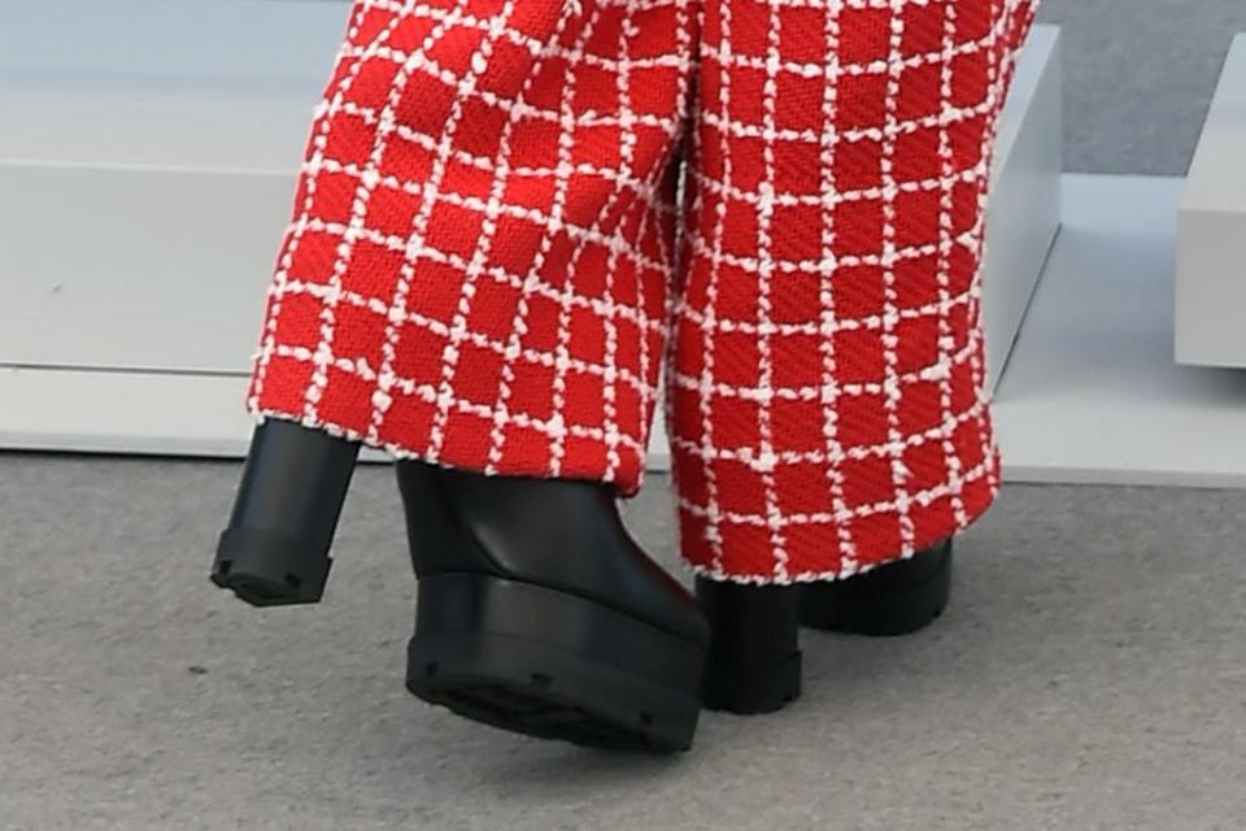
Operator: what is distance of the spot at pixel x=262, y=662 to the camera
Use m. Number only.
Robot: 1.664
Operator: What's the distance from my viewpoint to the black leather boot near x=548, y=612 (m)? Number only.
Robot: 1.481
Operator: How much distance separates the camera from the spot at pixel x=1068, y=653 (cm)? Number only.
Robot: 164.8
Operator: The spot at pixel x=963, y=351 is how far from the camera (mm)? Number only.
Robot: 1569
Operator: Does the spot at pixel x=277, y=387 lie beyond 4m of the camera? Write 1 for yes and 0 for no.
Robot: 0
